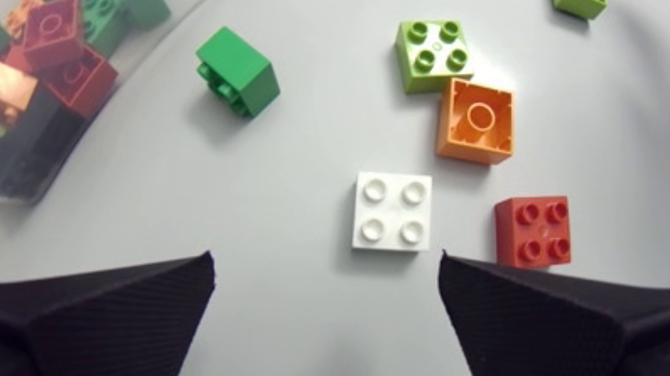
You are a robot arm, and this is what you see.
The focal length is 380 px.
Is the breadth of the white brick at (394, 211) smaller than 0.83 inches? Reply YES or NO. NO.
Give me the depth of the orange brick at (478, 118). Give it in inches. 6.6
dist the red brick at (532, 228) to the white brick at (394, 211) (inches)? 2.5
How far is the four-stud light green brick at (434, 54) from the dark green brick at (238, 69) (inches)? 3.5
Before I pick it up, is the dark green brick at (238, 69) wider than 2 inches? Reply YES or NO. NO.
